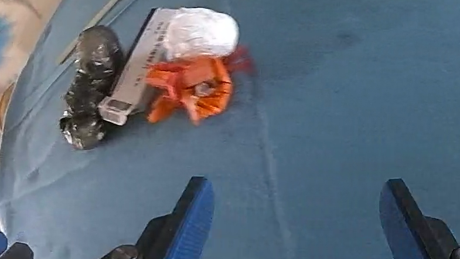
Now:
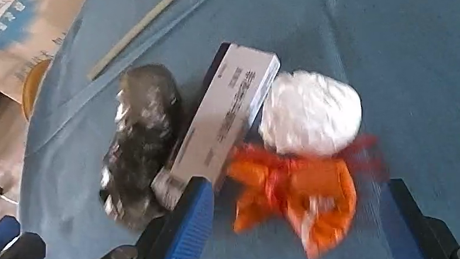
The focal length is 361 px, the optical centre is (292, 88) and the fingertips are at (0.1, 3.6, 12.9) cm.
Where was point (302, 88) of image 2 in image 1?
[191, 14]
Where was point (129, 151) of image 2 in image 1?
[82, 84]
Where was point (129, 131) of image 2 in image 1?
[82, 70]
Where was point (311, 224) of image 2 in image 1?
[196, 102]
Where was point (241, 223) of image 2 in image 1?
[153, 116]
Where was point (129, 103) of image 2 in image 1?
[84, 51]
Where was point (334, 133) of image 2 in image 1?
[212, 41]
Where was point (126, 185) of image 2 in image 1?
[79, 114]
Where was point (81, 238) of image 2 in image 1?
[44, 179]
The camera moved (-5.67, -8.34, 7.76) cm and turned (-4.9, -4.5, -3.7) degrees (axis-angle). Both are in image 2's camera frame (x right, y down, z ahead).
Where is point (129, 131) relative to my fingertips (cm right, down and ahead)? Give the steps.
Match in image 1: (82, 70)
Lens distortion: too large to triangulate
Estimated depth ≈ 23.0 cm
Right of the camera ≈ -11.2 cm
Down from the camera ≈ 2.9 cm
Offset = (right, down, depth) - fingertips = (-11.2, 2.9, 23.0) - (0.1, 3.6, 12.9) = (-11.3, -0.7, 10.1) cm
Between the fingers? no
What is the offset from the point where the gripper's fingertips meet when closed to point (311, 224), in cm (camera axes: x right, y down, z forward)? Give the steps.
Match in image 1: (196, 102)
Lens distortion: small
Corrected for the turn = (196, 102) rotated by (4.9, 4.5, 3.7) degrees = (226, 66)
Disparity in y = 66 - 224 = -158 px
Pixels from centre = 66 - 88 = -22 px
Depth = (focal length × move down - pixels from centre × move ahead) / disparity = (361 × (-8.34) - (-22) × 7.76) / (-158) = (-3010.74 - (-170.72)) / (-158) = -2840.02 / (-158) = 18.0 cm
Right of the camera ≈ 1.0 cm
Down from the camera ≈ 7.1 cm
Offset = (right, down, depth) - fingertips = (1.0, 7.1, 18.0) - (0.1, 3.6, 12.9) = (0.9, 3.5, 5.1) cm
Between the fingers? no
